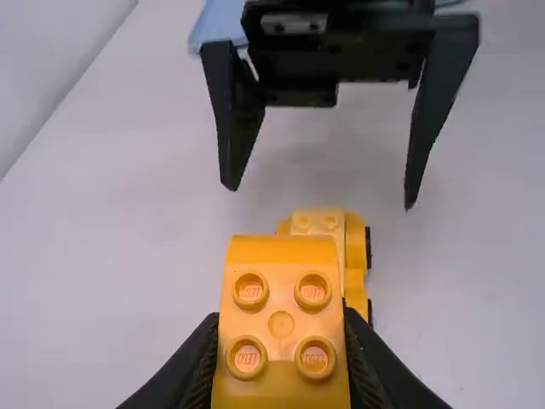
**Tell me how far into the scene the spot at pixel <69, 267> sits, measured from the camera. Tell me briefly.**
The camera is 274 mm from the spot at pixel <69, 267>.

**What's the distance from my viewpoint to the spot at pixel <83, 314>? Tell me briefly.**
The spot at pixel <83, 314> sits about 241 mm away.

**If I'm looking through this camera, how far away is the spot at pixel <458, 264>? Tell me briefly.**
Its depth is about 203 mm.

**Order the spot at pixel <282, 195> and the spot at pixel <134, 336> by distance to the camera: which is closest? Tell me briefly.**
Should be the spot at pixel <134, 336>.

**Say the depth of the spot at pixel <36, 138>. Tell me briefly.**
The camera is 428 mm from the spot at pixel <36, 138>.

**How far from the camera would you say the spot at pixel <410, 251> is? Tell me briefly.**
The spot at pixel <410, 251> sits about 215 mm away.

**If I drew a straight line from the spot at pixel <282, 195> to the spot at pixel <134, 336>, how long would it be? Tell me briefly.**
They're about 146 mm apart.

